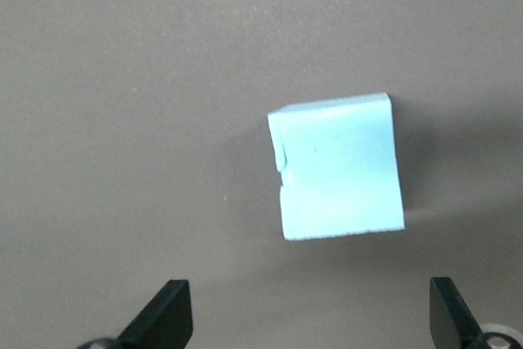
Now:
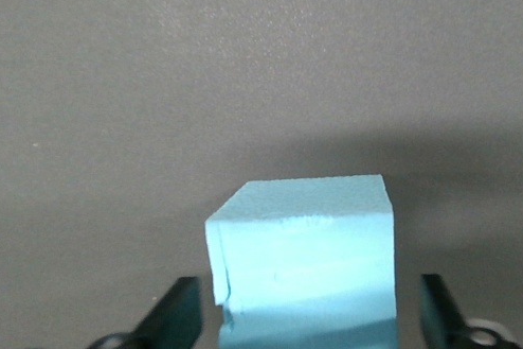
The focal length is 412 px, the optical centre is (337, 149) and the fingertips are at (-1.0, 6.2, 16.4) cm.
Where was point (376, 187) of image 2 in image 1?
[381, 96]
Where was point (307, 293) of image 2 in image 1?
[338, 158]
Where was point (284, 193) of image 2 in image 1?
[317, 104]
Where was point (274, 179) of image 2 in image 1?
[309, 101]
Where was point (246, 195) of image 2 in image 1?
[290, 107]
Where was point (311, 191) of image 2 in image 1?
[336, 103]
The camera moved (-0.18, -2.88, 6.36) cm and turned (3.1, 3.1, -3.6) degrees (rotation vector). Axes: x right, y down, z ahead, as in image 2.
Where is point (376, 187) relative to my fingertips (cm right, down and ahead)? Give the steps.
Match in image 1: (381, 96)
Lens distortion: small
With the camera's turn undone = (381, 96) rotated by (-3.1, -3.1, 3.6) degrees = (361, 121)
Parallax in y = 121 - 187 = -66 px
Pixels from centre = 121 - 149 = -28 px
Depth = (focal length * move down - pixels from centre * move ahead) / parallax = (412 * (-2.88) - (-28) * 6.36) / (-66) = (-1186.56 - (-178.08)) / (-66) = -1008.48 / (-66) = 15.3 cm
Right of the camera = (x - centre x) * depth / focal length = (376 - 337) * 15.3 / 412 = 1.4 cm
Down from the camera = (y - centre y) * depth / focal length = (187 - 149) * 15.3 / 412 = 1.4 cm
From the fingertips = (right, down, depth) - fingertips = (1.4, 1.4, 15.3) - (-1.0, 6.2, 16.4) = (2.4, -4.8, -1.1) cm
Would the fingertips close on that exact spot? no
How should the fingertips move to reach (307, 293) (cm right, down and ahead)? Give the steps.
Match in image 1: (338, 158)
Lens distortion: small
With the camera's turn undone = (338, 158) rotated by (-3.1, -3.1, 3.6) degrees = (314, 180)
Parallax in y = 180 - 293 = -113 px
Pixels from centre = 180 - 149 = 31 px
Depth = (focal length * move down - pixels from centre * move ahead) / parallax = (412 * (-2.88) - 31 * 6.36) / (-113) = (-1186.56 - 197.16) / (-113) = -1383.72 / (-113) = 12.2 cm
Right of the camera = (x - centre x) * depth / focal length = (307 - 337) * 12.2 / 412 = -0.9 cm
Down from the camera = (y - centre y) * depth / focal length = (293 - 149) * 12.2 / 412 = 4.3 cm
From the fingertips = (right, down, depth) - fingertips = (-0.9, 4.3, 12.2) - (-1.0, 6.2, 16.4) = (0.1, -1.9, -4.2) cm
Would the fingertips close on that exact spot? no
